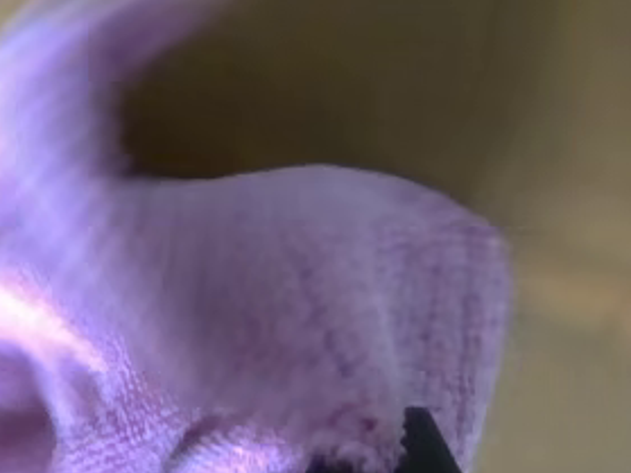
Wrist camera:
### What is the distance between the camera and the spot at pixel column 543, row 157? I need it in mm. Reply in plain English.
I'd say 210 mm.

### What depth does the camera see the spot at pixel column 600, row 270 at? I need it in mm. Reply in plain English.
Maybe 216 mm.

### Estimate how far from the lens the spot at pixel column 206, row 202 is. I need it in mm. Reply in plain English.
It's 208 mm away.

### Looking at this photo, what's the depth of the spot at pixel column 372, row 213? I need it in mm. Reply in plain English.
204 mm.

